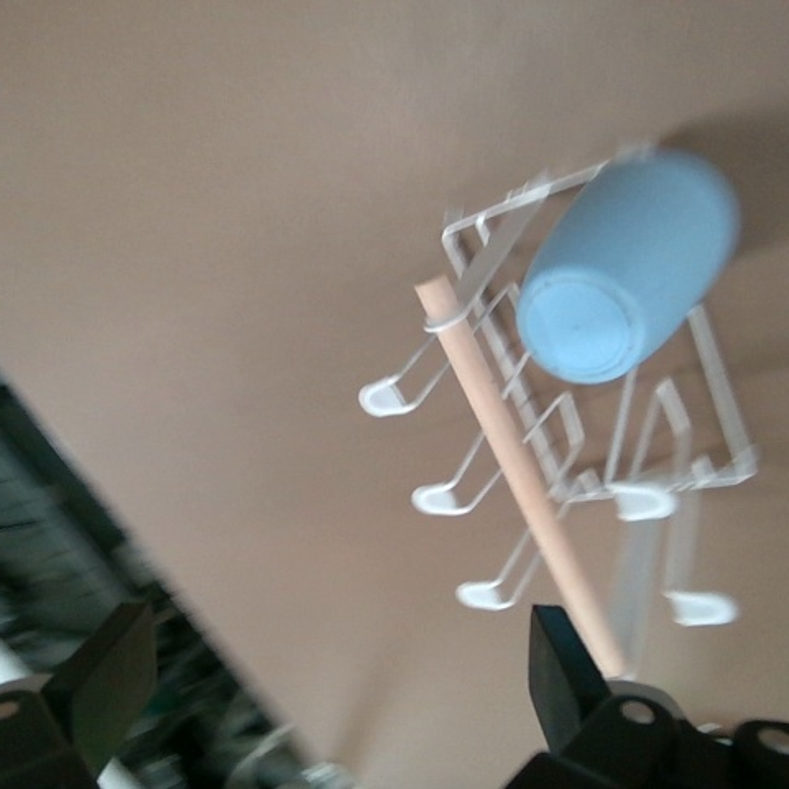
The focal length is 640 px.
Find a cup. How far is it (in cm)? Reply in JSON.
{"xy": [623, 272], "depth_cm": 23.5}
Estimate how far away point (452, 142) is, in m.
0.387
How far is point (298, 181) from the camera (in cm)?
44.8
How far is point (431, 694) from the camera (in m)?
0.751
